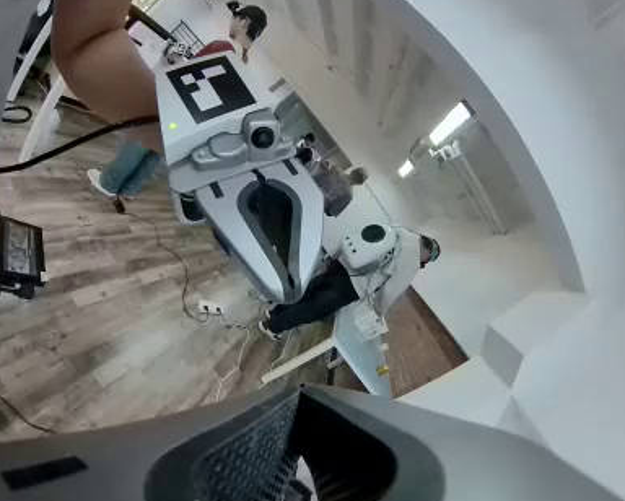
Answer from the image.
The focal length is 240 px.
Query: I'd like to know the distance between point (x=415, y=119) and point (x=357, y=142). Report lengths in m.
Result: ~1.80 m
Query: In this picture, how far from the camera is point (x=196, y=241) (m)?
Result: ~2.10 m
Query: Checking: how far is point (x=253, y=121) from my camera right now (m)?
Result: ~0.17 m
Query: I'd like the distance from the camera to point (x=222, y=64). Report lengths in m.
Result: ~0.17 m
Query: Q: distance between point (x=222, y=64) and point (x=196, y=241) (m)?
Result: ~2.17 m
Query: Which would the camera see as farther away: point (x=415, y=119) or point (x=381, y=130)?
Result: point (x=381, y=130)
